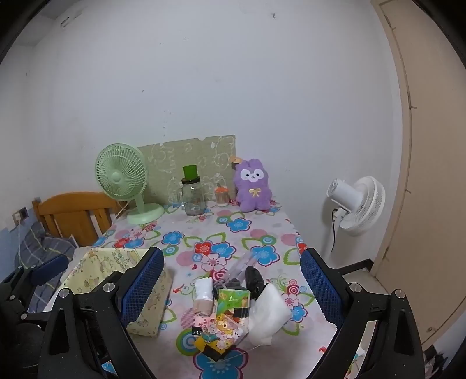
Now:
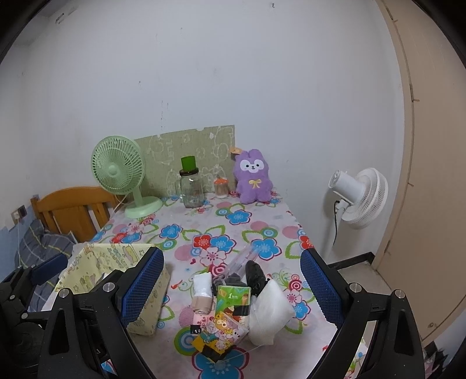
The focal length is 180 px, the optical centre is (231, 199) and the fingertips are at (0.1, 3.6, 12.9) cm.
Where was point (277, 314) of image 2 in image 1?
[275, 316]
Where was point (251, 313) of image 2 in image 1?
[250, 315]
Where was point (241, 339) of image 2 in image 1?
[241, 340]
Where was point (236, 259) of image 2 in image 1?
[236, 265]
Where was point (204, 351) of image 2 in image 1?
[206, 350]
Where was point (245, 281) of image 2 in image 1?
[244, 285]
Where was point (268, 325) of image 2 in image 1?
[267, 327]
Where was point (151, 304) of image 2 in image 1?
[154, 306]
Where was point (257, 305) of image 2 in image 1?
[256, 308]
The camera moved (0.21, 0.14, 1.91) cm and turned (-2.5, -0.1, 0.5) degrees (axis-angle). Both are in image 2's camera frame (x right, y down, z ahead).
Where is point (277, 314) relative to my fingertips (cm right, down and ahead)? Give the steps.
In image 1: (275, 316)
Lens distortion: too large to triangulate
Estimated depth ~ 20.6 cm
Right of the camera ~ 6.3 cm
Down from the camera ~ 15.8 cm
From the fingertips = (right, down, depth) - fingertips = (6.3, 15.8, 20.6) - (0.1, 3.6, 12.9) = (6.2, 12.2, 7.7) cm
Is that point where the fingertips would close? no
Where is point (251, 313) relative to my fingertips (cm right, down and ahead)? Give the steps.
In image 1: (250, 315)
Lens distortion: too large to triangulate
Estimated depth ~ 24.3 cm
Right of the camera ~ 3.2 cm
Down from the camera ~ 18.1 cm
From the fingertips = (right, down, depth) - fingertips = (3.2, 18.1, 24.3) - (0.1, 3.6, 12.9) = (3.1, 14.5, 11.4) cm
Is that point where the fingertips would close? no
